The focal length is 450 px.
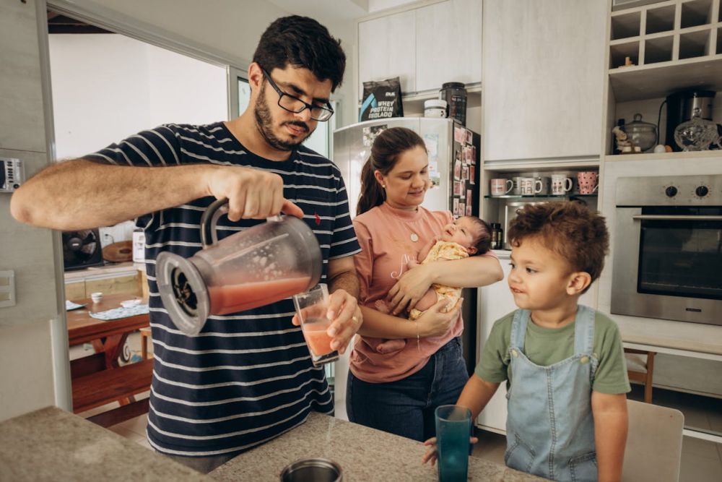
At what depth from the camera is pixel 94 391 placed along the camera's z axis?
2.77 metres

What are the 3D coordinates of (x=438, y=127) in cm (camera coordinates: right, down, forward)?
(46, -67, 268)

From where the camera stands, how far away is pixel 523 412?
115 centimetres

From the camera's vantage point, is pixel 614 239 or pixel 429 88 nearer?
pixel 614 239

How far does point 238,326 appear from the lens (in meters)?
1.06

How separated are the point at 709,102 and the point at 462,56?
54.6 inches

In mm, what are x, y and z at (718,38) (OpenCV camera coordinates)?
(1800, -1019, 2281)

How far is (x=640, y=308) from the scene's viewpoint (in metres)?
2.34

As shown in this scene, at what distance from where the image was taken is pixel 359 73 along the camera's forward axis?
10.9ft

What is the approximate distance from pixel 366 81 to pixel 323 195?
7.42 feet

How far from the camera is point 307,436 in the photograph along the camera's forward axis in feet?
3.21

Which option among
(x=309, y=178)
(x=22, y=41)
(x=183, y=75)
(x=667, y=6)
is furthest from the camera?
(x=183, y=75)

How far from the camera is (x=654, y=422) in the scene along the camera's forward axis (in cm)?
122

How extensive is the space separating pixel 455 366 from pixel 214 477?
0.87 metres

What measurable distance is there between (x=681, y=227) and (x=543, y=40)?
1272mm

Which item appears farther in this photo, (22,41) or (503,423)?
(503,423)

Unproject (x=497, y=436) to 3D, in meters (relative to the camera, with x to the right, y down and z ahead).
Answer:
(0.89, 1.27, 2.94)

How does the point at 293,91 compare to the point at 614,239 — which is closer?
the point at 293,91

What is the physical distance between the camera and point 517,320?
1.23 m

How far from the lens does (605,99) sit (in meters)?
2.45

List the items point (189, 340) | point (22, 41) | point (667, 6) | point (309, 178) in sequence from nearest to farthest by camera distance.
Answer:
1. point (189, 340)
2. point (309, 178)
3. point (22, 41)
4. point (667, 6)

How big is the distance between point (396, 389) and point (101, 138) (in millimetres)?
5210

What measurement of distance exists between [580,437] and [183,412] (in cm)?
95
